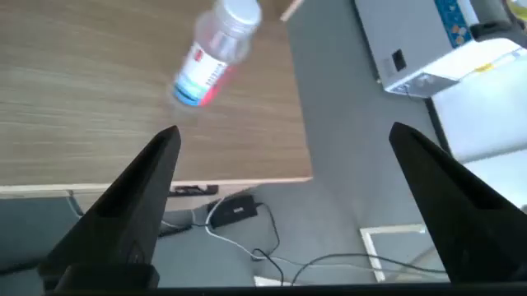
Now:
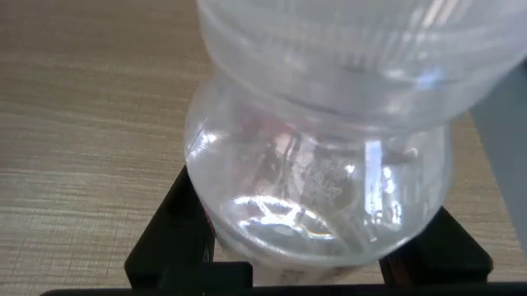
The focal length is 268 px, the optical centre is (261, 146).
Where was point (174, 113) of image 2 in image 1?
[124, 28]
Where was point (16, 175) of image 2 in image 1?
[30, 50]
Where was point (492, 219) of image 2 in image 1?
[290, 102]
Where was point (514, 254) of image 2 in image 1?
[296, 116]
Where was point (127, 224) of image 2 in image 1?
[107, 83]
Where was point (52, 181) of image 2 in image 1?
[56, 56]
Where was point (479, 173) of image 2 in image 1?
[289, 82]
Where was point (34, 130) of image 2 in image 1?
[33, 25]
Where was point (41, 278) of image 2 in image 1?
[65, 103]
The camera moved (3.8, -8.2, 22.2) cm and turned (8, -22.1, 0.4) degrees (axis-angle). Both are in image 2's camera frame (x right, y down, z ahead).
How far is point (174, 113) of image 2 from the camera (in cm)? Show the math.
In image 1: (124, 28)
Lens distortion: small
With the camera's turn undone = (124, 28) rotated by (-8, 22.1, -0.4) degrees = (240, 81)
Disparity in x = 240 − 174 = 66 px
Pixels from centre = 240 − 261 = -21 px
Depth = (focal length × move right − pixels from centre × move ahead) ÷ disparity = (268 × 3.8 − (-21) × 22.2) ÷ 66 = (1018.4 − (-466.2)) ÷ 66 = 1484.6 ÷ 66 = 22.5 cm
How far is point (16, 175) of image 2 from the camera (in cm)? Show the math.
In image 1: (30, 50)
Lens distortion: small
With the camera's turn undone = (30, 50) rotated by (-8, 22.1, -0.4) degrees = (174, 106)
Disparity in x = 174 − 16 = 158 px
Pixels from centre = 174 − 261 = -87 px
Depth = (focal length × move right − pixels from centre × move ahead) ÷ disparity = (268 × 3.8 − (-87) × 22.2) ÷ 158 = (1018.4 − (-1931.4)) ÷ 158 = 2949.8 ÷ 158 = 18.7 cm
